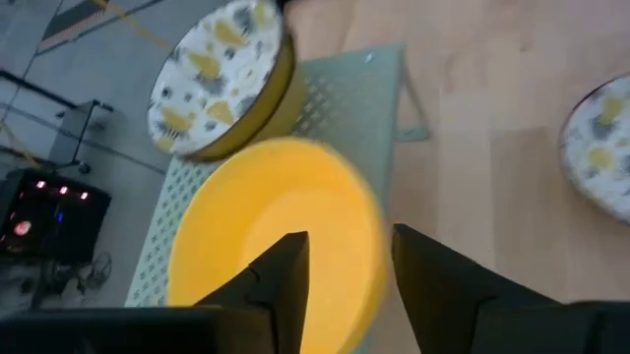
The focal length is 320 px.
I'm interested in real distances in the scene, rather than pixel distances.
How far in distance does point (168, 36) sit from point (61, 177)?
1207 millimetres

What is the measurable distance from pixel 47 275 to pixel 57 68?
6.811ft

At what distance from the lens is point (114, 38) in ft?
9.01

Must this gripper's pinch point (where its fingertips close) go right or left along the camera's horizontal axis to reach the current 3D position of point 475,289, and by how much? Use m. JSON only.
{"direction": "right", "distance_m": 0.021}

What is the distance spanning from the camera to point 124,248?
1.83 meters

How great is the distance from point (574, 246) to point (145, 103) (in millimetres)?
2459

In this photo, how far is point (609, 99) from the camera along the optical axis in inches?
9.31

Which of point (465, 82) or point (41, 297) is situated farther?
point (41, 297)

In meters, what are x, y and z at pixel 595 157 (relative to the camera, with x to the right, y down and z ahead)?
(0.224, -0.019, 0.255)

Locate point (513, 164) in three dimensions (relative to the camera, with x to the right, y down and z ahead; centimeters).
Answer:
(18.0, -1.5, 29.2)

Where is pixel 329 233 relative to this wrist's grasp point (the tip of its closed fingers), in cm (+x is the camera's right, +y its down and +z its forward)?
(-0.3, 1.1, 7.4)

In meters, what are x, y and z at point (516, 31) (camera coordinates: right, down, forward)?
(0.209, -0.157, 0.332)

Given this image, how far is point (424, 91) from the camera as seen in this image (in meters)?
0.36

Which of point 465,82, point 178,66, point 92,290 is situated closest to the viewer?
point 178,66

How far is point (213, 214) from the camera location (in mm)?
197

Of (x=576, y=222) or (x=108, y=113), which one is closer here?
(x=576, y=222)

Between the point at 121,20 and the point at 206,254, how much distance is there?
3.46 metres

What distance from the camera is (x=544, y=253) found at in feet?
0.85

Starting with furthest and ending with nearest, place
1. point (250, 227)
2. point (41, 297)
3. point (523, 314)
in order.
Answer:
point (41, 297), point (250, 227), point (523, 314)

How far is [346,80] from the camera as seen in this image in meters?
0.24

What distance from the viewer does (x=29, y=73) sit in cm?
331.5

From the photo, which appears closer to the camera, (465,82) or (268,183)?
(268,183)

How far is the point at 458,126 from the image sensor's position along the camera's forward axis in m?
0.33

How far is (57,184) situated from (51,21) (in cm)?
303.1

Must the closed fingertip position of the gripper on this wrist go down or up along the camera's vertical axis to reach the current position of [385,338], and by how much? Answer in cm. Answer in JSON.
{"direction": "down", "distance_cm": 12.7}

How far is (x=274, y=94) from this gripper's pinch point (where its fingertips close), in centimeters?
11.2

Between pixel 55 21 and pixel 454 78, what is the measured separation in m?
4.82
